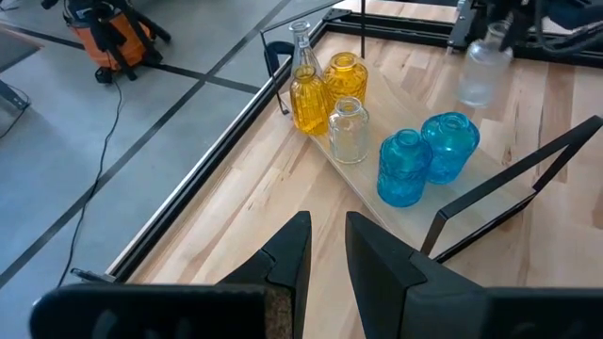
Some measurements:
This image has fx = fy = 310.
The horizontal direction the amber vase at (311,98) must move in the image to reach the blue vase at (405,154) is right.
Sliding the amber vase at (311,98) over to the blue vase at (405,154) would move it in the image in this vertical direction: down.
